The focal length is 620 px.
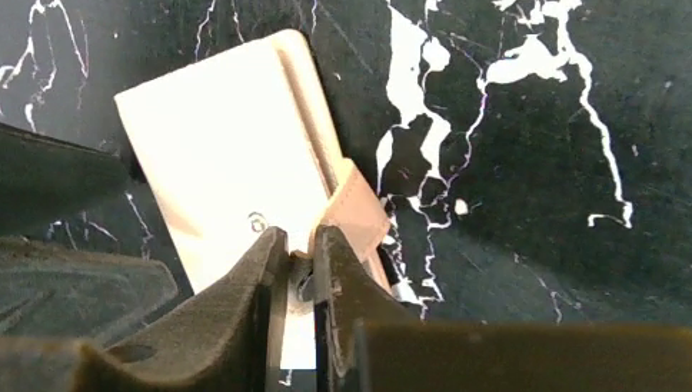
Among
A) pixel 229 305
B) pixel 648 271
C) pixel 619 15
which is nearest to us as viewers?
pixel 229 305

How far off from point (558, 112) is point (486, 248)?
0.147ft

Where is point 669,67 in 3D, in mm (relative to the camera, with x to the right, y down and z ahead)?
(71, -28, 136)

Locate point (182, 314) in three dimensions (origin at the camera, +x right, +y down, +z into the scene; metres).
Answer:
(-0.024, 0.017, 0.090)

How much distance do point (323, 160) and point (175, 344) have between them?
0.10m

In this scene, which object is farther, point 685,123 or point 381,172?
point 381,172

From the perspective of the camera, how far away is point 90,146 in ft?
0.82

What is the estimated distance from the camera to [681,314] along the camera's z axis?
0.16 meters

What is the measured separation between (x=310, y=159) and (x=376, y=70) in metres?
0.03

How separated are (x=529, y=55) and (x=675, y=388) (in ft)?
0.42

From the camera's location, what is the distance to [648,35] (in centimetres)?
13.5

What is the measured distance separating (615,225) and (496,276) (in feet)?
0.12

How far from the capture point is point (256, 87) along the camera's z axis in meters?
0.17

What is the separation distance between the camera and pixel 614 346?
0.04 metres

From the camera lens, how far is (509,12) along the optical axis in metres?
0.15

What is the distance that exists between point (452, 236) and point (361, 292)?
87 millimetres

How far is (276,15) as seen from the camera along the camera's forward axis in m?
0.18

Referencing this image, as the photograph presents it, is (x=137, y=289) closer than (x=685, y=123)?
No

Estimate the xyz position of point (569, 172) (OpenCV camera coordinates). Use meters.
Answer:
(0.056, -0.006, 0.157)

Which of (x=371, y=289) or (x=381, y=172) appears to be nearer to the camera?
(x=371, y=289)

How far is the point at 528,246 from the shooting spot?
17.0cm

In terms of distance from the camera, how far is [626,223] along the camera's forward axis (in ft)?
0.51

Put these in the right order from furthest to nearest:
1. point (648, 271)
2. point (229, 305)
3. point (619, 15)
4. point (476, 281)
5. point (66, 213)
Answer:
point (66, 213) > point (476, 281) > point (648, 271) > point (619, 15) > point (229, 305)
